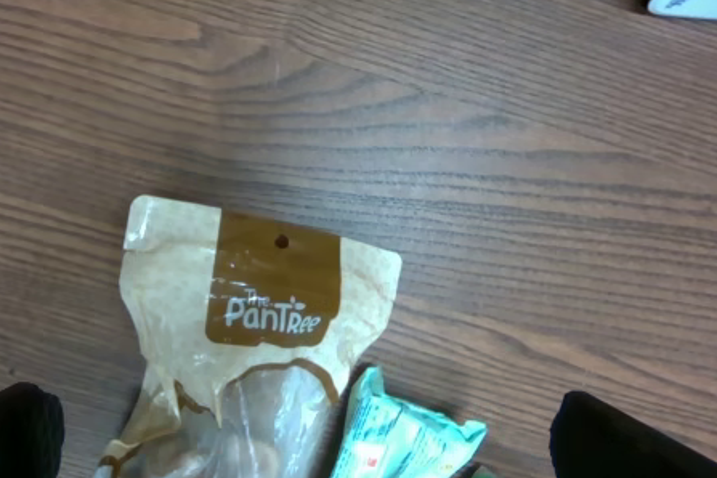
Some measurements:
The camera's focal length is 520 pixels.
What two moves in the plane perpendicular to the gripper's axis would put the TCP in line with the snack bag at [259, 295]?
left by 0.8 inches, down by 2.7 inches
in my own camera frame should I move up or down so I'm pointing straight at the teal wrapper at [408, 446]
down
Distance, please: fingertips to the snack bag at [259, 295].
6.3 inches
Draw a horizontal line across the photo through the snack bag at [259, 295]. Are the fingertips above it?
no
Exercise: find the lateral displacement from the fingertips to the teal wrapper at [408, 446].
right by 2.3 inches
